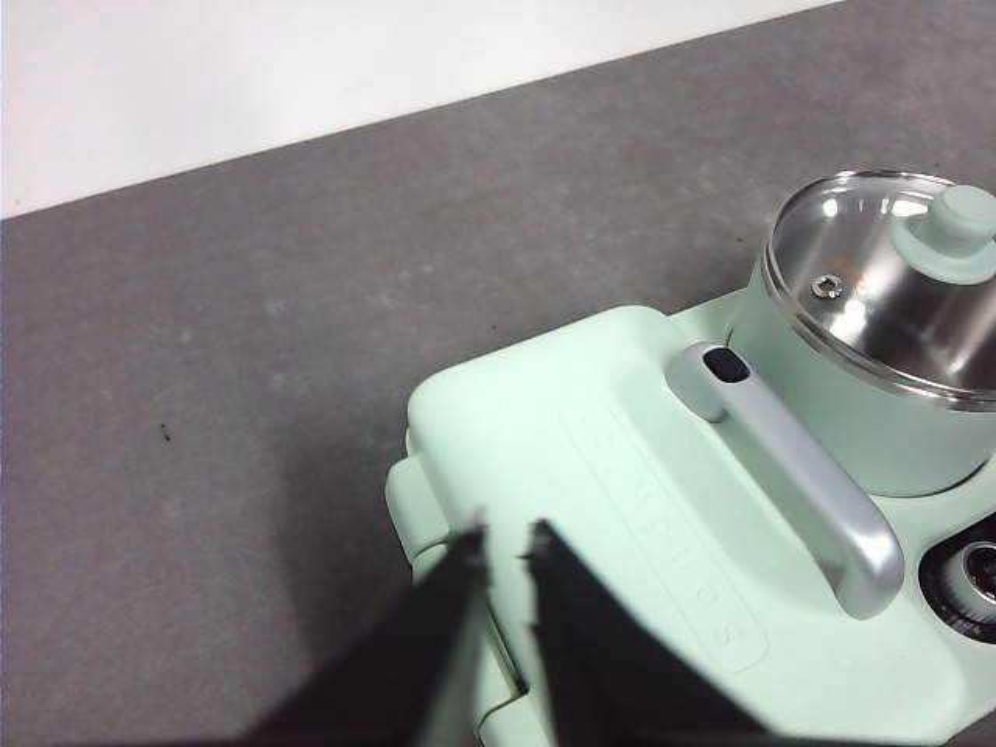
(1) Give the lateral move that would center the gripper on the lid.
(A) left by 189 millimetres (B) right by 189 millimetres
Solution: (B) right by 189 millimetres
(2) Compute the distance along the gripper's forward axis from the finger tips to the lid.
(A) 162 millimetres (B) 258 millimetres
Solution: (B) 258 millimetres
